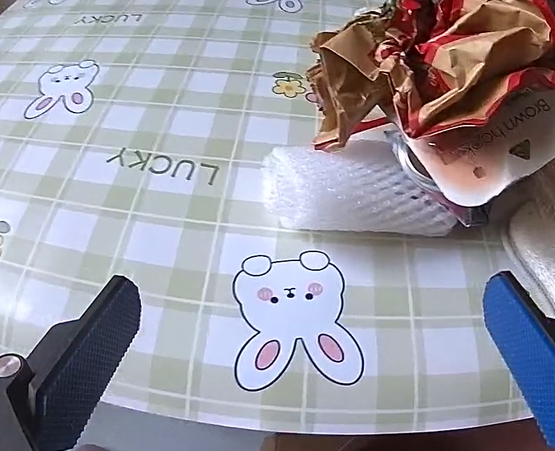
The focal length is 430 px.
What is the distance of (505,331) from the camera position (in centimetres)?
10.0

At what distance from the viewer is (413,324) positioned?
253 mm

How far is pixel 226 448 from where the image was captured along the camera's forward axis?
0.623m

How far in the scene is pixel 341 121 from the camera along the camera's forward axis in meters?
0.247

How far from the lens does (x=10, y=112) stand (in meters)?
0.351

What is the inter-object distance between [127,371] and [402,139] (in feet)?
0.708

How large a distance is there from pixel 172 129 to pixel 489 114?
0.253 m

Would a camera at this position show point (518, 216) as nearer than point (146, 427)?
Yes

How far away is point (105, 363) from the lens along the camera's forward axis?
100 millimetres

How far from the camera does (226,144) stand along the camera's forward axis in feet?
1.106

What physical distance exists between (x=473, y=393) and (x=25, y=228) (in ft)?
1.057

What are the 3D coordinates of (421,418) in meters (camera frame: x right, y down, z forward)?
(0.080, 0.116, 0.221)

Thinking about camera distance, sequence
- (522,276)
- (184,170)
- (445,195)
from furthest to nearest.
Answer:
(184,170)
(522,276)
(445,195)

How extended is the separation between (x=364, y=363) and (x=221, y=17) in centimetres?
41.6

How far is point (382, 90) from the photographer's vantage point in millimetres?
232

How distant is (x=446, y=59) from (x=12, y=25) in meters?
0.560

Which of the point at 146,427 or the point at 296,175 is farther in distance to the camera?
the point at 146,427

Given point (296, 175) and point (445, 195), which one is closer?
point (445, 195)

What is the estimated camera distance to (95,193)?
30.1 centimetres

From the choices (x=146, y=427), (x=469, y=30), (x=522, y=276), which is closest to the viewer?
(x=469, y=30)

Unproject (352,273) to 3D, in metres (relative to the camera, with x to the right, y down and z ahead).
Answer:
(0.048, 0.032, 0.274)

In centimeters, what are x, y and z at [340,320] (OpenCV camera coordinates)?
(3.8, 5.9, 25.5)

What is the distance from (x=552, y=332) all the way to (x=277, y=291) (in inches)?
7.67
